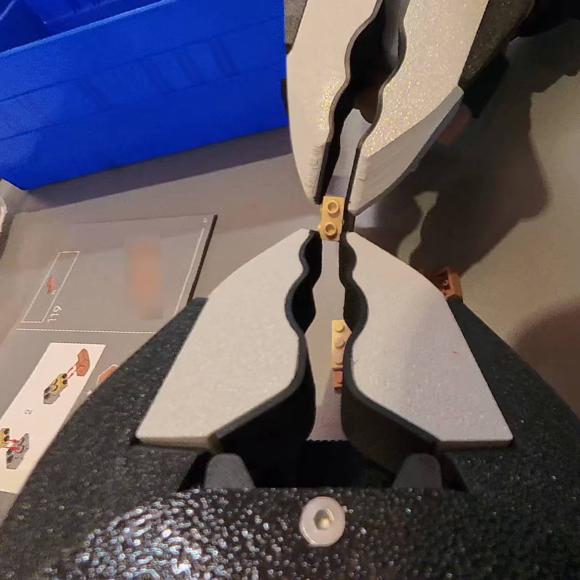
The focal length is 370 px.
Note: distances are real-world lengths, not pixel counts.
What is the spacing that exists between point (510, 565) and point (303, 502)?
2.6 cm

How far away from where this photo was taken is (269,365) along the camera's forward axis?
0.077m

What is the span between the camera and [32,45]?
0.223 meters

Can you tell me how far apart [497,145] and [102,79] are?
0.821ft

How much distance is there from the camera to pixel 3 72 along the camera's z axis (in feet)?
0.780

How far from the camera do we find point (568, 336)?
0.151 metres

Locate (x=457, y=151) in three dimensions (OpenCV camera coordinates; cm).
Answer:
(10.6, -8.7, 21.6)

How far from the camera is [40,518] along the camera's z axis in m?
0.058

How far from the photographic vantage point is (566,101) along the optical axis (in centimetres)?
20.5

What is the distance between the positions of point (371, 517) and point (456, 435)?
0.072 ft

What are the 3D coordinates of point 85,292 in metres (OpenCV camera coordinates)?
(-0.131, 0.000, 0.260)

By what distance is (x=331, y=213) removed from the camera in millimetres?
133

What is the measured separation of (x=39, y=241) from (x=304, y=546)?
33.0cm

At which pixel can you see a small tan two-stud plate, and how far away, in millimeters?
[331,217], 134 millimeters

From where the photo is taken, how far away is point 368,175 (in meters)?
0.125

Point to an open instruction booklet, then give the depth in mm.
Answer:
[78,305], 256 mm
